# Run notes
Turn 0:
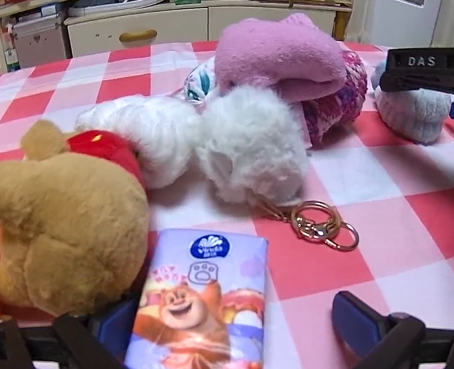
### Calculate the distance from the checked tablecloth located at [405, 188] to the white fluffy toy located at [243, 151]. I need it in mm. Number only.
123

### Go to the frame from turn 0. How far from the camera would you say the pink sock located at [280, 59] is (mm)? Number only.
206

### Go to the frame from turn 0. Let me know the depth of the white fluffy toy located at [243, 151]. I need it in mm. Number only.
177

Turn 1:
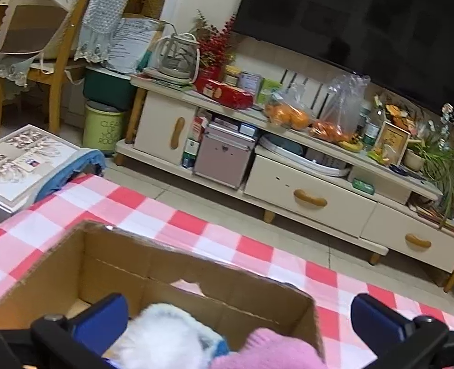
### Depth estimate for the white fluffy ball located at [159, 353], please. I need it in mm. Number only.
201

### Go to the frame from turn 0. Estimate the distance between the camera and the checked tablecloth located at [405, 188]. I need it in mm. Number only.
217

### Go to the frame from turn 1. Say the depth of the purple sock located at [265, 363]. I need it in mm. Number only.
184

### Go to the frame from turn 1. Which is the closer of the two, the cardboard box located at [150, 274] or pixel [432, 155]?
cardboard box located at [150, 274]

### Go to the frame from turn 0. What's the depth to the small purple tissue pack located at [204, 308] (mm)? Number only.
125

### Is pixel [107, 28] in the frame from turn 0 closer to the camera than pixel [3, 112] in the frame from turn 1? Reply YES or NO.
YES

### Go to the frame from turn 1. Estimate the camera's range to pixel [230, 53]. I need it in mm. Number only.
1561

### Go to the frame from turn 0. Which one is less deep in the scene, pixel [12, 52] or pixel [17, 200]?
pixel [17, 200]

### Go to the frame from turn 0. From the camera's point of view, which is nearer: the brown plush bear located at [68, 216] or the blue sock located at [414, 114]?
brown plush bear

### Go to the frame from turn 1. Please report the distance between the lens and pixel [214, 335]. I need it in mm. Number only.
262

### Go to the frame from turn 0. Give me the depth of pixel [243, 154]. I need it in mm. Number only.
177

